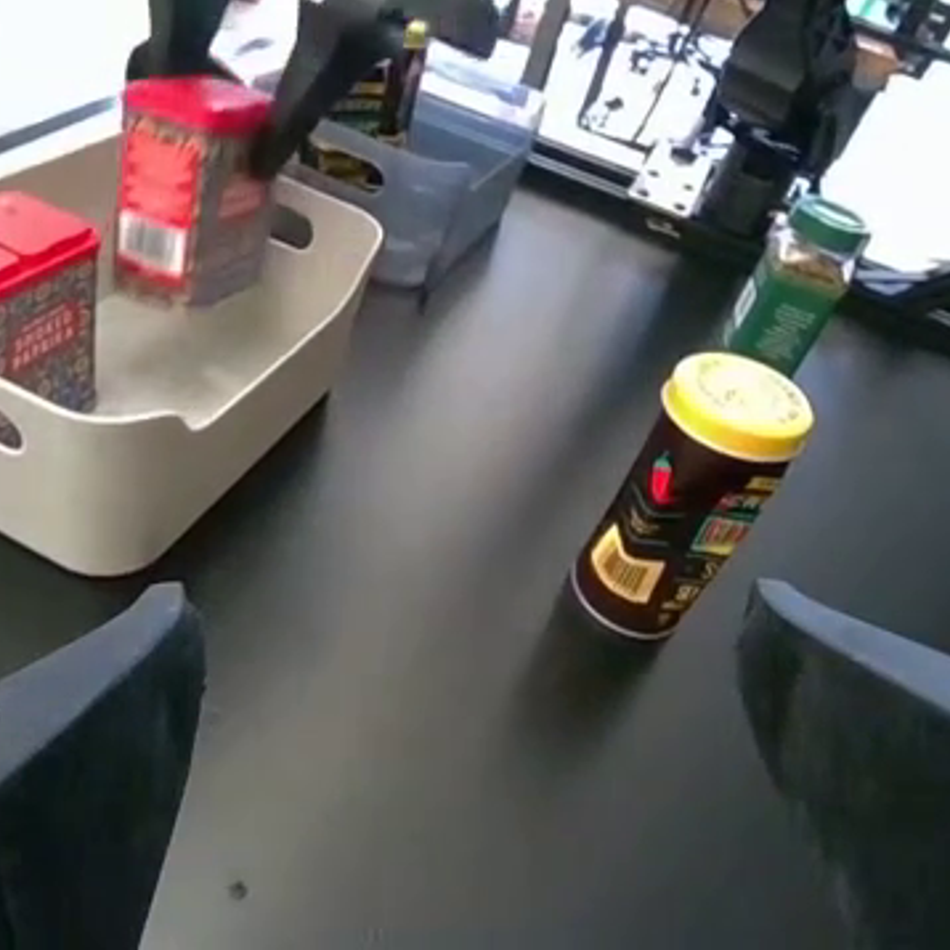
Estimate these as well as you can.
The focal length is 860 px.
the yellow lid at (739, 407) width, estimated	0.047 m
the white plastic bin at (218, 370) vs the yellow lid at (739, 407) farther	the white plastic bin
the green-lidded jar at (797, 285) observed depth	0.473 m
